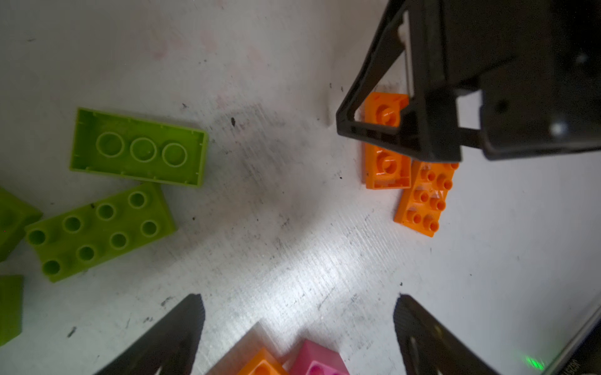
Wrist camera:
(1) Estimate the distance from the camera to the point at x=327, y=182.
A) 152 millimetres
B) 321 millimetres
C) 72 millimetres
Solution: A) 152 millimetres
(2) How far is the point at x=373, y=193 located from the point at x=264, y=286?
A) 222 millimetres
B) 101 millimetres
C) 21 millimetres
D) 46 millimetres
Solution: B) 101 millimetres
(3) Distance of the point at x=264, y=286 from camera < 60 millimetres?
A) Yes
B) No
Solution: B) No
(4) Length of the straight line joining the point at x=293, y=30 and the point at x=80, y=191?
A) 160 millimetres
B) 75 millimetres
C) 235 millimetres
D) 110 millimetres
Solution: A) 160 millimetres
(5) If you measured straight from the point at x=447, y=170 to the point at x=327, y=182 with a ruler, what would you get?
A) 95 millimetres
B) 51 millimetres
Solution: A) 95 millimetres
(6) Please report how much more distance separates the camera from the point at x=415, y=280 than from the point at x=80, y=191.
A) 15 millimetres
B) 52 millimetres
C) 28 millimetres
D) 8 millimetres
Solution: B) 52 millimetres
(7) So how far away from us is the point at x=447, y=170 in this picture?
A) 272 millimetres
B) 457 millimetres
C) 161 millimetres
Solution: C) 161 millimetres
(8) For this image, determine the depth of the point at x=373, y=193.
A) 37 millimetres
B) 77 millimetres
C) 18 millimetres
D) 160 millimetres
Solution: D) 160 millimetres
